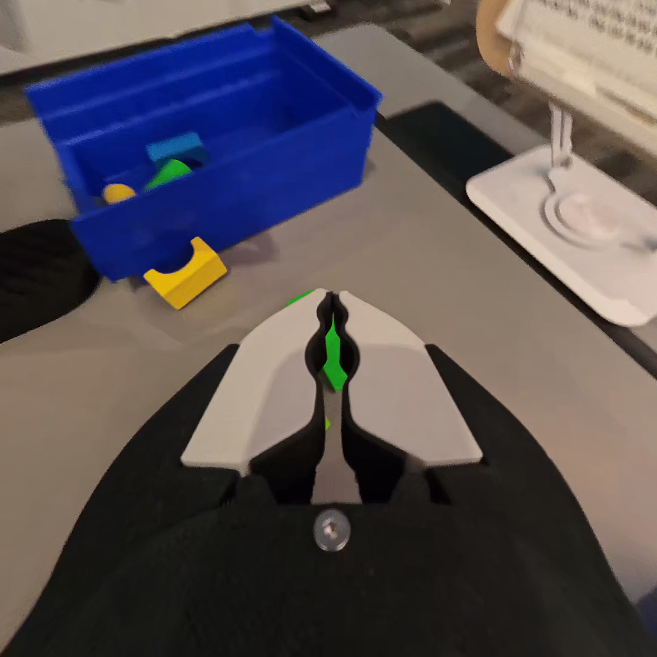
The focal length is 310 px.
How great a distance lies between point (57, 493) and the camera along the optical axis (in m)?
0.242

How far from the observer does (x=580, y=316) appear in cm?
28.8

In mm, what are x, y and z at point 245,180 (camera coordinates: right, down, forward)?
(-73, -133, 274)

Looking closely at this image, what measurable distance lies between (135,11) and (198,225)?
2694mm

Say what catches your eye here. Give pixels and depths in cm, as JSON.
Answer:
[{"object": "grey table", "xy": [408, 261], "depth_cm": 32.2}]

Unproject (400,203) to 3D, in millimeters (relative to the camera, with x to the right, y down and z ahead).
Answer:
(86, -149, 357)

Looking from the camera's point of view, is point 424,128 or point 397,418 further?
point 424,128

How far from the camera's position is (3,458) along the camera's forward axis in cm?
25.4

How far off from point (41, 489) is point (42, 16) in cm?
279.2

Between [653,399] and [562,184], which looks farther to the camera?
[562,184]

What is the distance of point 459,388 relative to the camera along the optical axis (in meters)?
0.082

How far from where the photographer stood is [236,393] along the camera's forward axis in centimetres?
8.2

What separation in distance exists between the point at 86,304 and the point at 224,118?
288 millimetres

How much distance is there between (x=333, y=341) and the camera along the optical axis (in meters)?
0.270

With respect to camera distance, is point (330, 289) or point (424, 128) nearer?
point (330, 289)

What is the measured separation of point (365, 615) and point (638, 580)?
28.3 cm

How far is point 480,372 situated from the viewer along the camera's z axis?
26.9cm

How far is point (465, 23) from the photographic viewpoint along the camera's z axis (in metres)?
2.146
